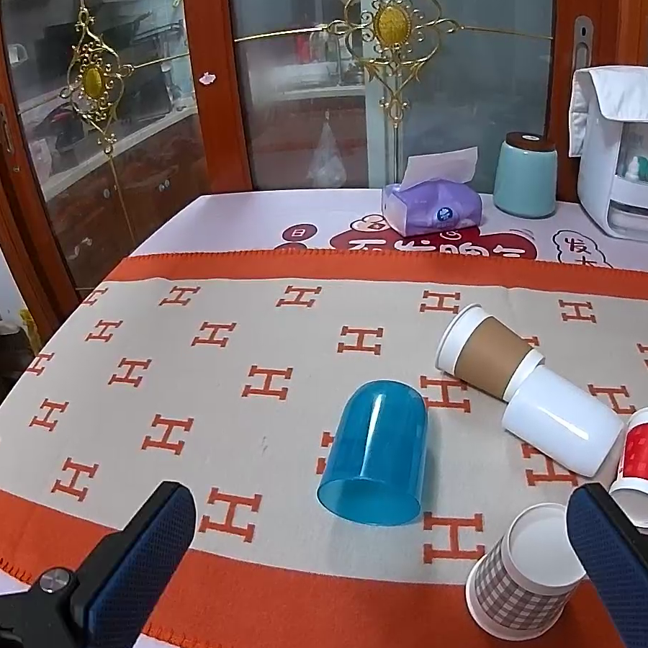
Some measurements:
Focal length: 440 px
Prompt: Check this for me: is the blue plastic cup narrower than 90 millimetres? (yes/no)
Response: Yes

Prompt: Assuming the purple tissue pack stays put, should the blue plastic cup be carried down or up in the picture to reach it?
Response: Up

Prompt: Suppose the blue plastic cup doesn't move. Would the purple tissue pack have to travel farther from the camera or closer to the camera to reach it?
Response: Closer

